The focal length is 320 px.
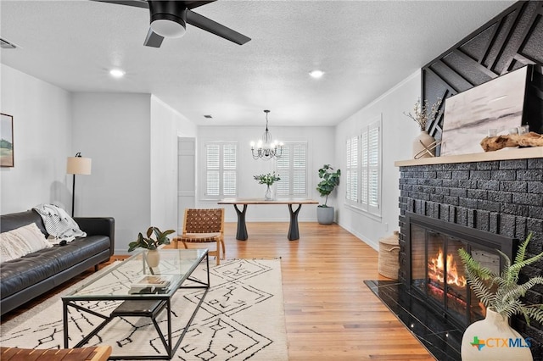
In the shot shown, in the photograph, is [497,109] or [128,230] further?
[128,230]

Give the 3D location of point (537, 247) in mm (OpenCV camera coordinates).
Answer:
(1577, 395, 1917)

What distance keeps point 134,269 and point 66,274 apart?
111 cm

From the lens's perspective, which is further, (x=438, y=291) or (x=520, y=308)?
(x=438, y=291)

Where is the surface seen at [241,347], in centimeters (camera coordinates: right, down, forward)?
(-22, 123, 237)

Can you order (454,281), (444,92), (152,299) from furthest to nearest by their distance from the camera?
1. (444,92)
2. (454,281)
3. (152,299)

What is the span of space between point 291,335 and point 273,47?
265 centimetres

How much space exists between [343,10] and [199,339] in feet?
9.02

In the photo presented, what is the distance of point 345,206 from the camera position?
758 centimetres

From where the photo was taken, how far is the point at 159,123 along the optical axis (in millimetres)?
5637

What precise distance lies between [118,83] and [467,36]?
4290 millimetres

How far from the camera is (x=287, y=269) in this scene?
4336 millimetres

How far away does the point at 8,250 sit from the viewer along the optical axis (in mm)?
3164

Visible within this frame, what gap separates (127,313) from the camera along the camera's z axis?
7.54 ft

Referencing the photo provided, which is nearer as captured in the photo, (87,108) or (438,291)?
(438,291)

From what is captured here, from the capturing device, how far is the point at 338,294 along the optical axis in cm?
344

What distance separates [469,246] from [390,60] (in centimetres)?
213

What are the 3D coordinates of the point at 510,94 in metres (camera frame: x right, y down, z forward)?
(1.80, -0.65, 2.44)

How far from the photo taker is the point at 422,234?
3322mm

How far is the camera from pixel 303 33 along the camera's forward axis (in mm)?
2893

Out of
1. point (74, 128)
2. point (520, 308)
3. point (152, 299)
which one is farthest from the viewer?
point (74, 128)

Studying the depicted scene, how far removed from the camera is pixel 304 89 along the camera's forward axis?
4840 mm

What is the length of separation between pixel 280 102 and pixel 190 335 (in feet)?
13.9
